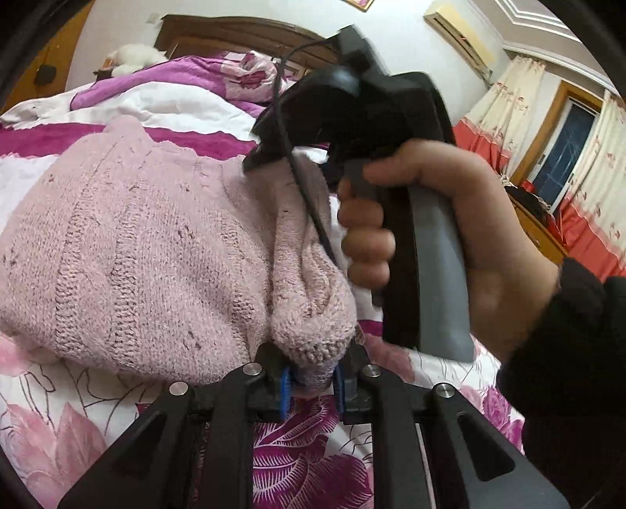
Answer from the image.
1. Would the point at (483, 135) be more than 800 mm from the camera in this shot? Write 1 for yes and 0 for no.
1
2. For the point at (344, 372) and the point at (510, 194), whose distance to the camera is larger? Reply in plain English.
The point at (510, 194) is further.
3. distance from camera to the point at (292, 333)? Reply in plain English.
Roughly 81 mm from the viewpoint.
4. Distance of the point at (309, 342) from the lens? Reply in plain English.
Roughly 78 mm.
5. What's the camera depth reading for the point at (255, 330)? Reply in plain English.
The camera is 98 mm from the point at (255, 330).
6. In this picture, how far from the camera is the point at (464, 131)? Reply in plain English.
Approximately 1656 mm.
